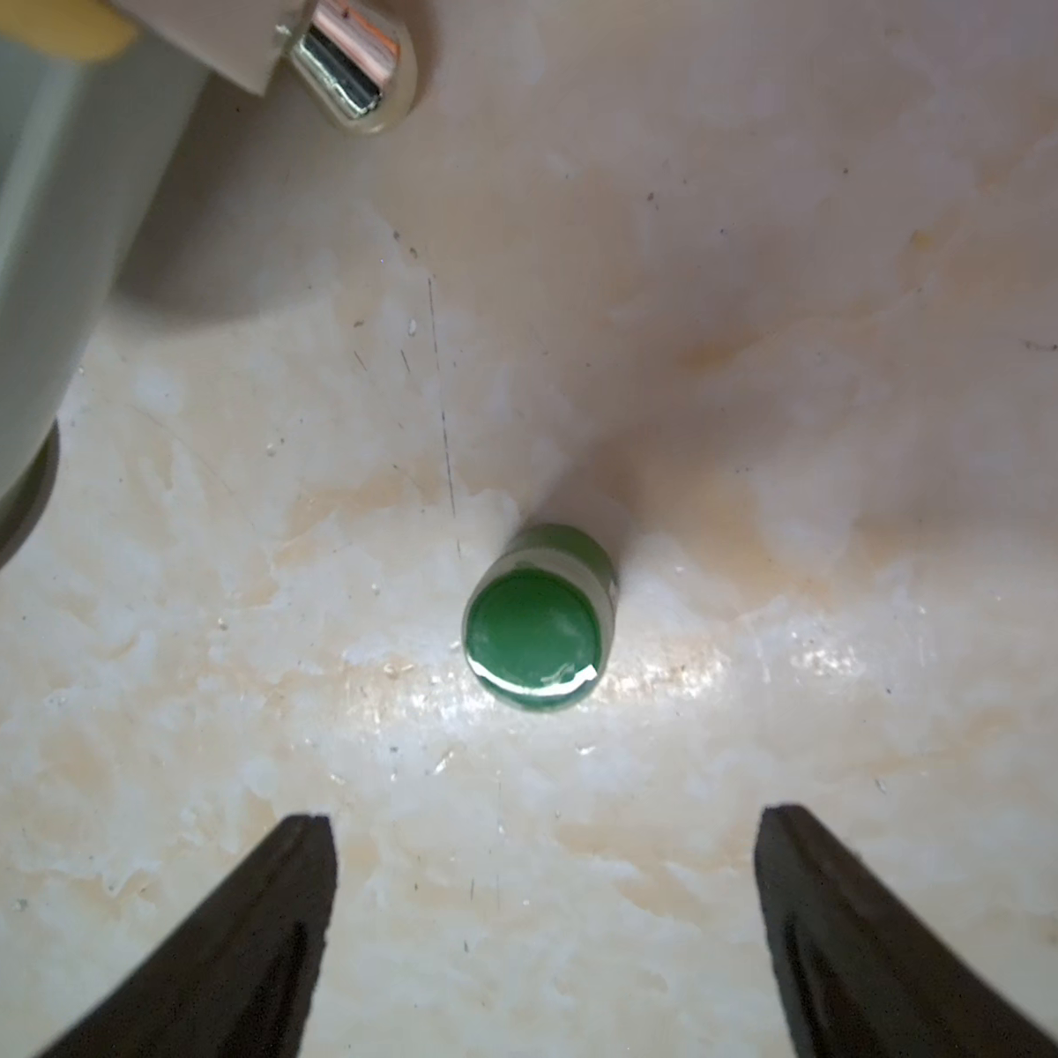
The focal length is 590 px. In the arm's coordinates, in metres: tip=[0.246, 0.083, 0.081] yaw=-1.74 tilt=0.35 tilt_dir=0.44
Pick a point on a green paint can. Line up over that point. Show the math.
Green paint can: at (540, 607)
Spot straight below the gripper: (594, 670)
Error right in the image: about -0.008 m
Error up in the image: about 0.027 m
Image right, in the arm's axes = (cos(yaw), sin(yaw)) = (cos(-1.74), sin(-1.74)) = (-0.168, -0.986)
Image up, in the arm's axes = (-sin(yaw), cos(yaw)) = (0.986, -0.168)
Move = error right * image right + error up * image up = -0.008 * (-0.168, -0.986) + 0.027 * (0.986, -0.168) = (0.028, 0.003) m
New position = tip + move = (0.246, 0.083) + (0.028, 0.003) = (0.274, 0.086) m
Distance to move = sqrt(0.028^2 + 0.003^2) = 0.028 m
Lined up before moving (within 0.02 m)? 0.028 >= 0.02, so no
